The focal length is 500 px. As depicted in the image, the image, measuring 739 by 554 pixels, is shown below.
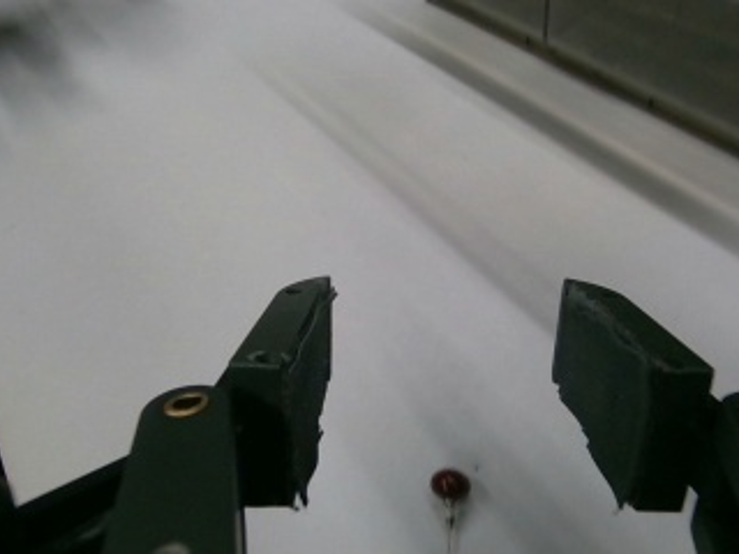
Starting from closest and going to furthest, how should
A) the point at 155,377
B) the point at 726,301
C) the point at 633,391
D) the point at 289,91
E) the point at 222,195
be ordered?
the point at 633,391 → the point at 726,301 → the point at 155,377 → the point at 222,195 → the point at 289,91

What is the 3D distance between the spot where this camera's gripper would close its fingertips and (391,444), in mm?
65

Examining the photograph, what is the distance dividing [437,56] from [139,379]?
206 millimetres

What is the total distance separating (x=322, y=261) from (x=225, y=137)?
0.101 m

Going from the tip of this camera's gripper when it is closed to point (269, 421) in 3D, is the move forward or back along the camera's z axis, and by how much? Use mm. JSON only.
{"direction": "back", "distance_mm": 40}

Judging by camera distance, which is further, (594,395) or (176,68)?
(176,68)

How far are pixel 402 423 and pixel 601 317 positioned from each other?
0.306ft

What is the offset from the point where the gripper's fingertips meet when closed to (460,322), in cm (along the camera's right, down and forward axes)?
(1.8, 0.7, 6.4)

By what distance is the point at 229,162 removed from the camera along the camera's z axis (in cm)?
24.7

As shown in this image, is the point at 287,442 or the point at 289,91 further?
the point at 289,91

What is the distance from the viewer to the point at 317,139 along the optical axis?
0.794 feet

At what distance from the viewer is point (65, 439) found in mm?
186

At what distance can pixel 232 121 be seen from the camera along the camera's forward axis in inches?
10.39

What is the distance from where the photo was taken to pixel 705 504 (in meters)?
0.066

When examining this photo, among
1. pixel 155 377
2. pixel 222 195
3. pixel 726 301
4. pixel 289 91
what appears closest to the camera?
pixel 726 301

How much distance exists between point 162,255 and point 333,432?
0.116 m

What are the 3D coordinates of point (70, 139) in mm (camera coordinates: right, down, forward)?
(-166, -77, 286)

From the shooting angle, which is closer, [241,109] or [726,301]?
[726,301]

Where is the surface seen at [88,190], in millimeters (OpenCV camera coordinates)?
(-141, -44, 259)

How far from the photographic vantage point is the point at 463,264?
18.8 cm

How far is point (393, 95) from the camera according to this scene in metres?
0.247

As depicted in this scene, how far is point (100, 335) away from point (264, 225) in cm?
8.0

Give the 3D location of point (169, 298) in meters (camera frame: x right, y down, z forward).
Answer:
(-0.082, 0.009, 0.210)

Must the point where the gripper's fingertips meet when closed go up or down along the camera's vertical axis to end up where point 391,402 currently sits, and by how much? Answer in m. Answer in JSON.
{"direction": "down", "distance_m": 0.033}

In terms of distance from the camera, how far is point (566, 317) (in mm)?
95

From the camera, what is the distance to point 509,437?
15.2 cm

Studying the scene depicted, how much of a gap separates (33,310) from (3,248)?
0.162ft
